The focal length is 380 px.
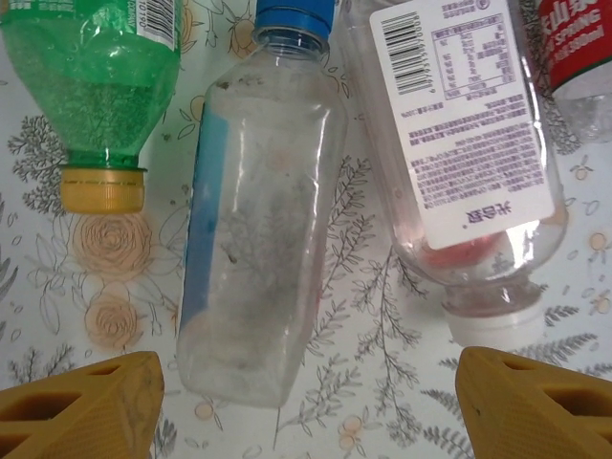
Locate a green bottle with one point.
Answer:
[91, 77]

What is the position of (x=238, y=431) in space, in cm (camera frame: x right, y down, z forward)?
(-3.3, 10.5, 19.4)

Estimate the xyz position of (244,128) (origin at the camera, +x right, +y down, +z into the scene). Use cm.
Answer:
(-2.0, -3.5, 13.0)

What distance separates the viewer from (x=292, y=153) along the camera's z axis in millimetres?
132

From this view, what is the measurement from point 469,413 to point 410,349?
0.107 meters

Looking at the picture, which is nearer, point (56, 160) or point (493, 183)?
point (493, 183)

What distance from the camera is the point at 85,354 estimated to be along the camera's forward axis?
7.44 inches

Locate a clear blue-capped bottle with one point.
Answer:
(259, 230)

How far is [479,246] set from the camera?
0.477 ft

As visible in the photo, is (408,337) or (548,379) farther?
(408,337)

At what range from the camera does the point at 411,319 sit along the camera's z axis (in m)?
0.191

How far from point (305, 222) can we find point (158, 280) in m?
0.093

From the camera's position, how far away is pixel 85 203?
139 millimetres

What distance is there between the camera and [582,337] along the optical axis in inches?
7.66

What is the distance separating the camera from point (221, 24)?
6.98 inches

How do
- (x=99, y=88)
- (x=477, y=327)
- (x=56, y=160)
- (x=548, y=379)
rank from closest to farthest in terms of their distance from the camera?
(x=548, y=379)
(x=99, y=88)
(x=477, y=327)
(x=56, y=160)

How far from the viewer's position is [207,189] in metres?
0.136

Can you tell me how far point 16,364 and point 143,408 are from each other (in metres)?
0.152

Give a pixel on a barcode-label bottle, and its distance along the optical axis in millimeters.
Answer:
[459,125], 143 millimeters

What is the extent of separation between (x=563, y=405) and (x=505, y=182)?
9.5 centimetres
